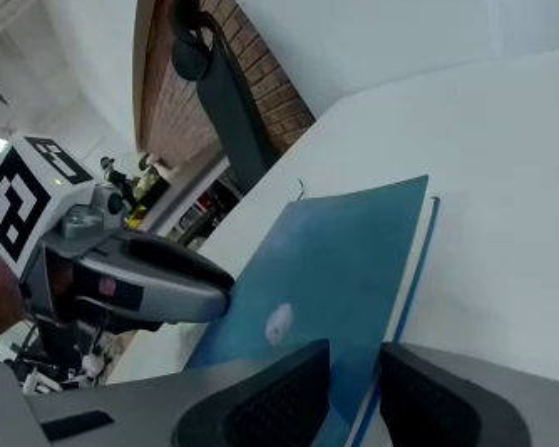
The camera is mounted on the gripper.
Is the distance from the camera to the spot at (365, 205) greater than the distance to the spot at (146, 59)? No.
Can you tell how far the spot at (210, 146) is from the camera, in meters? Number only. 1.54
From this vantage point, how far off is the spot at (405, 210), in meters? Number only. 0.13
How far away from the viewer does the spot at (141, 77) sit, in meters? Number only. 1.55
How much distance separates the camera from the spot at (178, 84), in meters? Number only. 1.40
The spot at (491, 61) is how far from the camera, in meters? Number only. 0.20
